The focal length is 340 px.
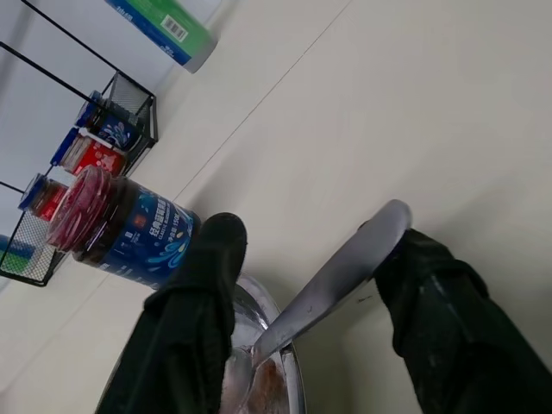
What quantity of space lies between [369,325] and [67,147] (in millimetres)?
448

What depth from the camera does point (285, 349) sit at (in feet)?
0.37

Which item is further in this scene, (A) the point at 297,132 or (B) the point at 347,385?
(A) the point at 297,132

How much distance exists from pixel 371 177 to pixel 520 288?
0.244ft

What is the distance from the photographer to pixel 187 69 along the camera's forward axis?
0.47 m

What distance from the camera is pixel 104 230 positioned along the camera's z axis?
197 millimetres

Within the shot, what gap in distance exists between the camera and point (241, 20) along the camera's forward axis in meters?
0.44

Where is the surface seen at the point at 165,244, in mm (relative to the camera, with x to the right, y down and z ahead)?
(-68, 24, 214)

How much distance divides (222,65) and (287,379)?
1.243 feet

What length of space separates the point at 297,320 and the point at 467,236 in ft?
0.21

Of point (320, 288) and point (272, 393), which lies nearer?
point (320, 288)

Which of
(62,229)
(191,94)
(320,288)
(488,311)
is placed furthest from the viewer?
(191,94)

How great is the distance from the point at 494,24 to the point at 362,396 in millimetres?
165

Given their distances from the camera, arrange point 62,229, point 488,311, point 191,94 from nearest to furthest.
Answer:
point 488,311
point 62,229
point 191,94

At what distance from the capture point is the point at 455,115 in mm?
141

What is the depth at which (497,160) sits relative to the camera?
12.0cm

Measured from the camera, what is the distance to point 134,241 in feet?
0.67

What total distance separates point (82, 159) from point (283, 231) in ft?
1.23

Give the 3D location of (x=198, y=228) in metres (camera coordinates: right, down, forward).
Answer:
(-0.050, 0.016, 0.233)

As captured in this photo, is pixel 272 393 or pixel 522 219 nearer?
pixel 522 219

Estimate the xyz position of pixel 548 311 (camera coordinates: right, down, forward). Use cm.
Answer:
(7.4, 2.8, 9.0)

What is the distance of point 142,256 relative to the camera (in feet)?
0.69

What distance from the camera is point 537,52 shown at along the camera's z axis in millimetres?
129
